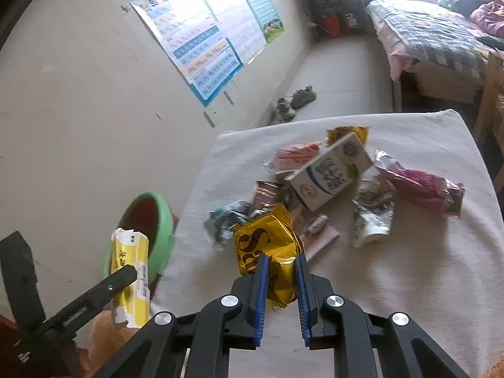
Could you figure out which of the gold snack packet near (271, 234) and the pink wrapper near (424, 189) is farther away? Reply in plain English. The pink wrapper is deeper.
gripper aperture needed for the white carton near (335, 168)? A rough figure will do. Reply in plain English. Somewhere near 0.05 metres.
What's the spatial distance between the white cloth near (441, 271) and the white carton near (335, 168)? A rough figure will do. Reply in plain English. About 0.18 metres apart.
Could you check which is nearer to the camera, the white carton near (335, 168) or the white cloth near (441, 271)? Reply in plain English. Pretty sure it's the white cloth.
